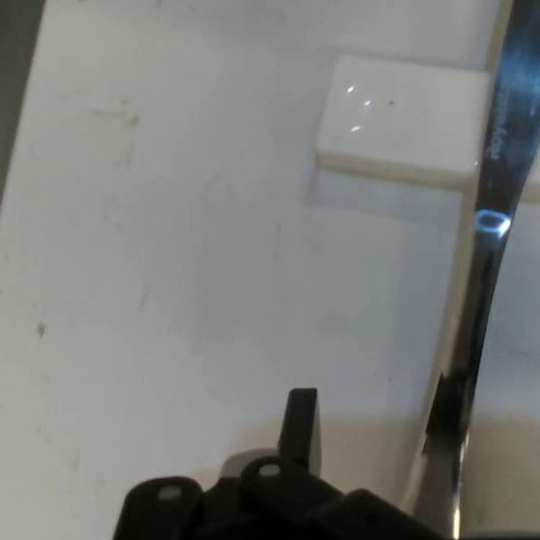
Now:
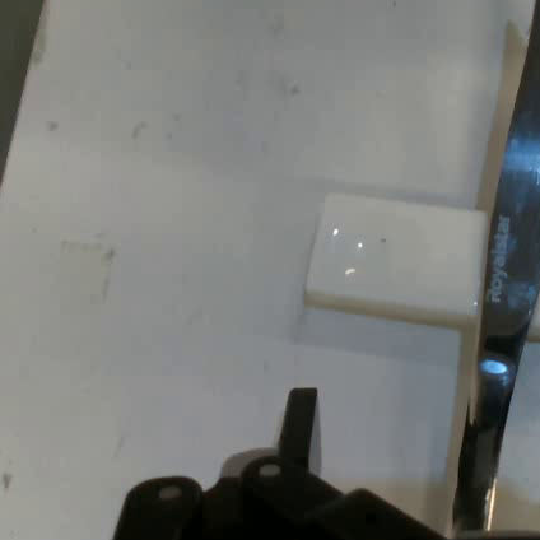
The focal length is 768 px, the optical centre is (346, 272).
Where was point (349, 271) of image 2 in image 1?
[355, 129]
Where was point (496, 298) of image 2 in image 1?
[495, 155]
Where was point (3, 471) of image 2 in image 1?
[39, 317]
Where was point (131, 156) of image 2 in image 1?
[154, 25]
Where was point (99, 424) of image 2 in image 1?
[126, 276]
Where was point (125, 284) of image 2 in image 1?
[149, 148]
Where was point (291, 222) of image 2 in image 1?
[304, 88]
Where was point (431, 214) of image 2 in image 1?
[437, 77]
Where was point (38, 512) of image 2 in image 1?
[72, 354]
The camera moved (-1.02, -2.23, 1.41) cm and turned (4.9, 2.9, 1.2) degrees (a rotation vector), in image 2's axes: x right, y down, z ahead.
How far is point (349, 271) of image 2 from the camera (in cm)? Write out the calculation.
In image 1: (355, 129)
Lens distortion: small
With the camera's turn undone = (355, 129) rotated by (-4.9, -2.9, -1.2) degrees = (314, 196)
Parallax in y = 196 - 271 = -75 px
Pixels from centre = 196 - 272 = -76 px
Depth = (focal length * move down - pixels from centre * move ahead) / parallax = (768 * (-2.23) - (-76) * 1.41) / (-75) = (-1712.64 - (-107.16)) / (-75) = -1605.48 / (-75) = 21.4 cm
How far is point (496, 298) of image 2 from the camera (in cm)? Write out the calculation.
In image 1: (495, 155)
Lens distortion: small
With the camera's turn undone = (495, 155) rotated by (-4.9, -2.9, -1.2) degrees = (452, 220)
Parallax in y = 220 - 298 = -78 px
Pixels from centre = 220 - 272 = -52 px
Depth = (focal length * move down - pixels from centre * move ahead) / parallax = (768 * (-2.23) - (-52) * 1.41) / (-78) = (-1712.64 - (-73.32)) / (-78) = -1639.32 / (-78) = 21.0 cm
